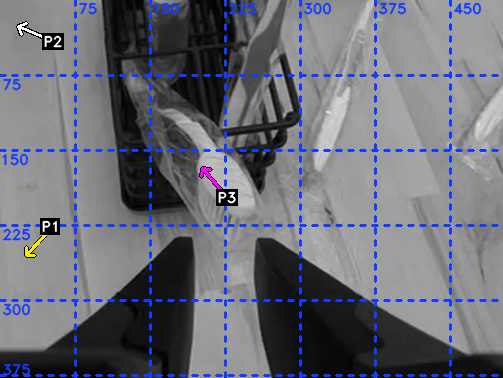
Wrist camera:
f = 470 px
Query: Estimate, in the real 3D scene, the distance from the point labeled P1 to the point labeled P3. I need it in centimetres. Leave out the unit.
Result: 15.8
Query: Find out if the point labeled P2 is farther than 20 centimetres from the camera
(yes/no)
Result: Yes
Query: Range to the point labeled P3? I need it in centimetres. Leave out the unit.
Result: 14.3
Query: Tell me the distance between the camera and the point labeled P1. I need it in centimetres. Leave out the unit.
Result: 24.7
